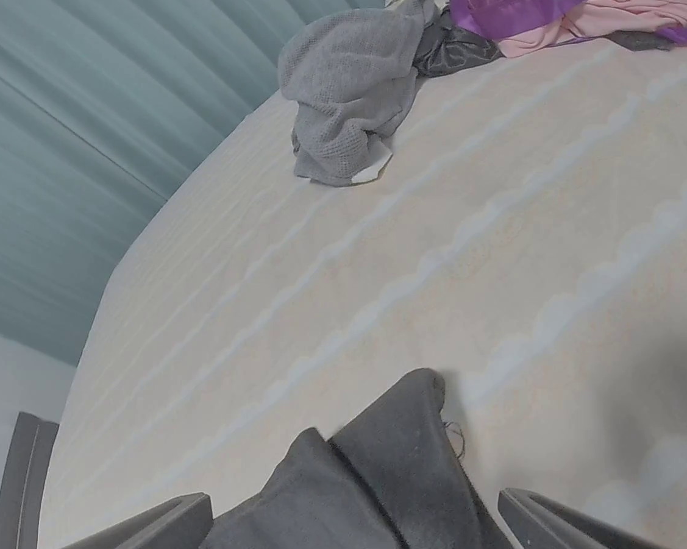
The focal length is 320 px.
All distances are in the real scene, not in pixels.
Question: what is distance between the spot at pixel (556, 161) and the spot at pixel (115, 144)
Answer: Roughly 161.5 cm.

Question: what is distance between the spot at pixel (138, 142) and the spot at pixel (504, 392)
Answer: Roughly 161.2 cm.

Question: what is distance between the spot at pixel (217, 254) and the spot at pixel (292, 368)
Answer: Roughly 26.9 cm.

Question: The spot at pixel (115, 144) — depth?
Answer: Somewhere near 120.3 cm.

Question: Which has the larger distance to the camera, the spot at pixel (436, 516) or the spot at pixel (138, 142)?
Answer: The spot at pixel (138, 142) is the farther one.

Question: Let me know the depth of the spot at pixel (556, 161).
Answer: That's 17.8 cm.

